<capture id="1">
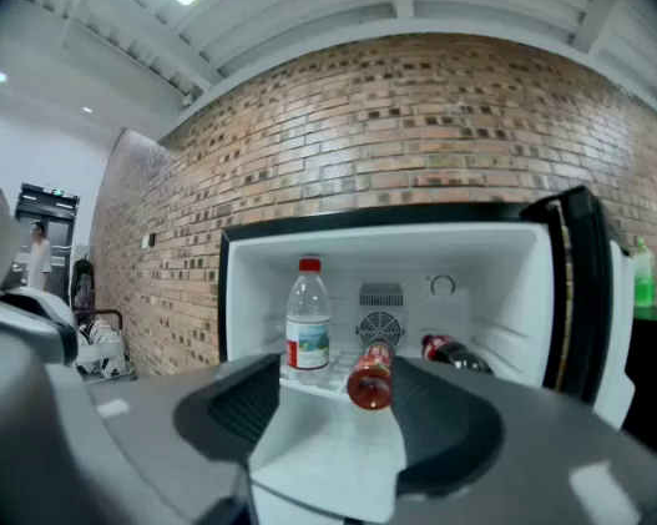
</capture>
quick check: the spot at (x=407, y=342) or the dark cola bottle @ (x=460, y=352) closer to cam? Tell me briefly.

The dark cola bottle @ (x=460, y=352) is the nearer one.

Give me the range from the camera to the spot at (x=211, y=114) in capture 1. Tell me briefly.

It's roughly 101.5 cm from the lens.

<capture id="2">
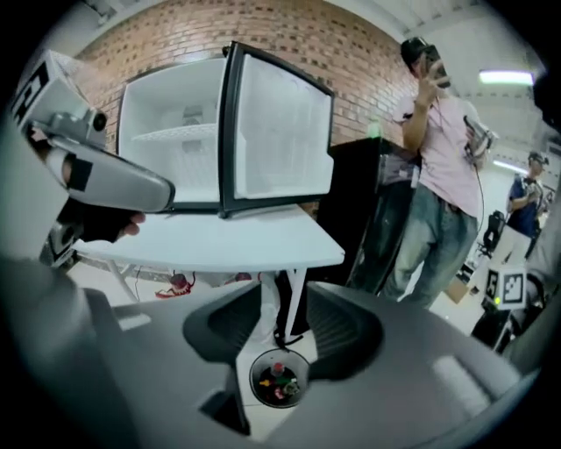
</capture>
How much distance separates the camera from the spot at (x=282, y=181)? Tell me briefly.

I'd estimate 39.6 cm.

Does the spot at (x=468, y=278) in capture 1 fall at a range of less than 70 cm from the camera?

yes

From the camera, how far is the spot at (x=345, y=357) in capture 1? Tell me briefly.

The spot at (x=345, y=357) in capture 1 sits about 33.5 cm away.

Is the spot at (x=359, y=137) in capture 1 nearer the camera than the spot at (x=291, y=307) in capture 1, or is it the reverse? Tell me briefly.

Should be the spot at (x=291, y=307) in capture 1.

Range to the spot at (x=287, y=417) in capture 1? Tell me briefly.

I'd estimate 31.9 cm.

